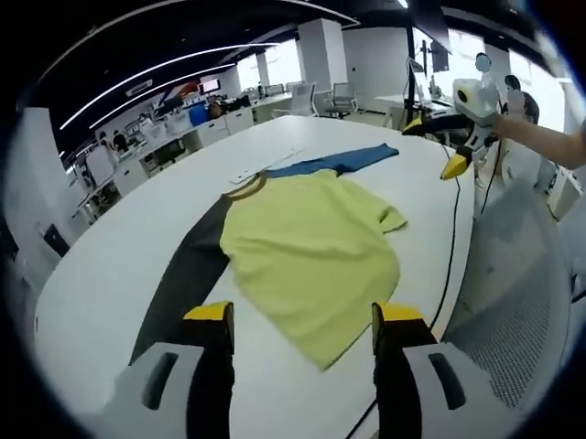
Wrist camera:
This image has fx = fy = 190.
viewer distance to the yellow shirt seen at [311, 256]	30.0 centimetres.
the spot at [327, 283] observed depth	26.1 centimetres.
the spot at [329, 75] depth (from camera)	325.2 centimetres.
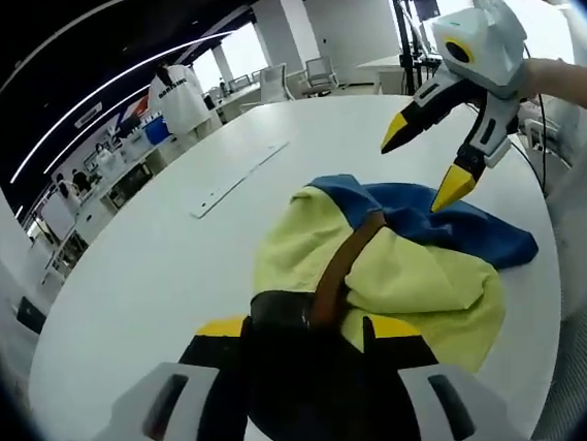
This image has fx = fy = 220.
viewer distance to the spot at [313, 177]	37.6 centimetres.
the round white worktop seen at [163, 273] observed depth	31.6 centimetres.
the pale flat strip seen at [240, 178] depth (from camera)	46.1 centimetres.
